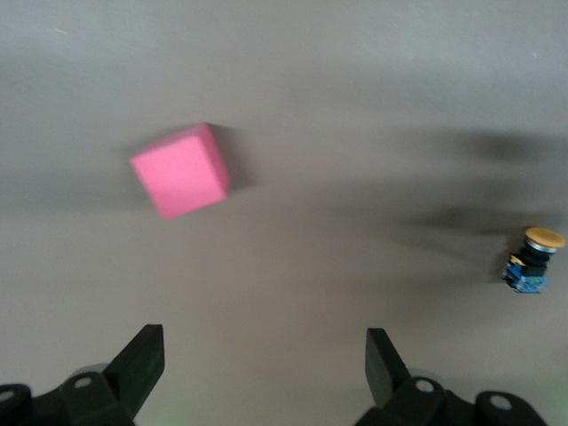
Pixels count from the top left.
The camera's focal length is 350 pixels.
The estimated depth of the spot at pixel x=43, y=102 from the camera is 31.2 cm.
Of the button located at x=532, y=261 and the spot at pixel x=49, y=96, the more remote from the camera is the button located at x=532, y=261.
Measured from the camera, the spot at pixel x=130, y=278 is 39.7 cm away.
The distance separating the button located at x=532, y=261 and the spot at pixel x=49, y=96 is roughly 53.8 cm.
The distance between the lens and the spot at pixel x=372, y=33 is 30.8 cm.
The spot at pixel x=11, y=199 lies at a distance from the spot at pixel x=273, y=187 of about 26.8 cm.
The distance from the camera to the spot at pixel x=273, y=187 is 36.3 cm.
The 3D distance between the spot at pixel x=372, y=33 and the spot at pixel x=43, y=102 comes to 30.6 cm.
